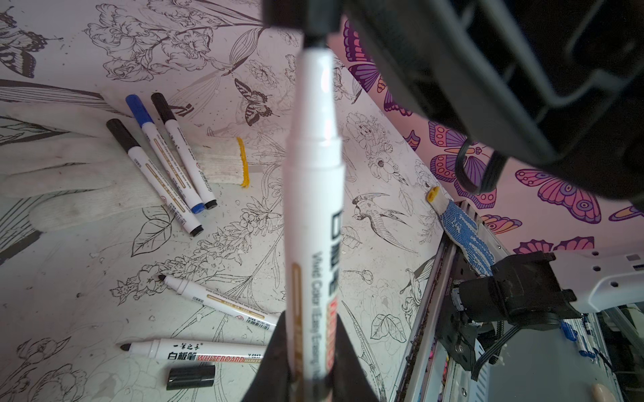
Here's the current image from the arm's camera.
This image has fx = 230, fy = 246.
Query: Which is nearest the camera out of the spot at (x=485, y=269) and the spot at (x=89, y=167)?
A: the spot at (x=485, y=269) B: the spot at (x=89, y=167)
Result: B
